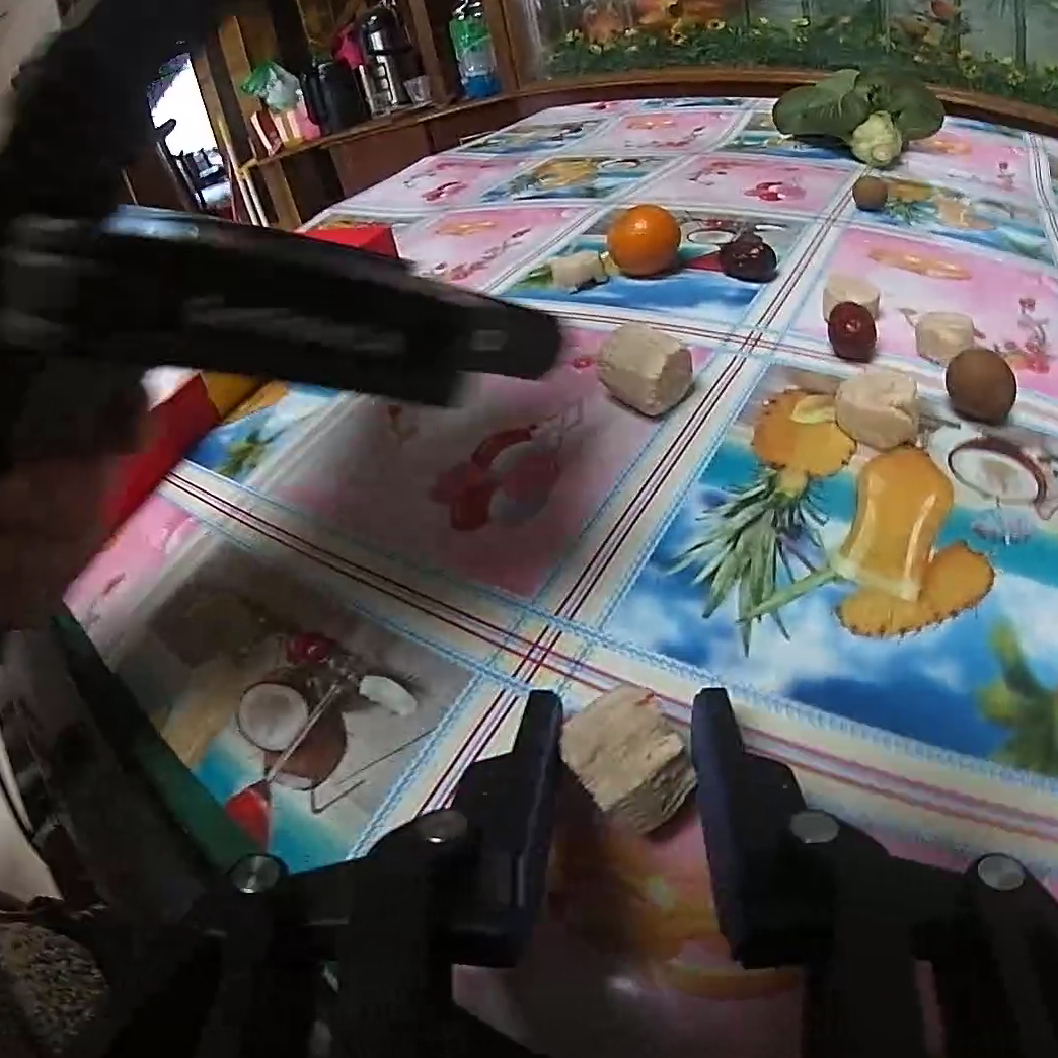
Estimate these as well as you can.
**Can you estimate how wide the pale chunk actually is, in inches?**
1.0 inches

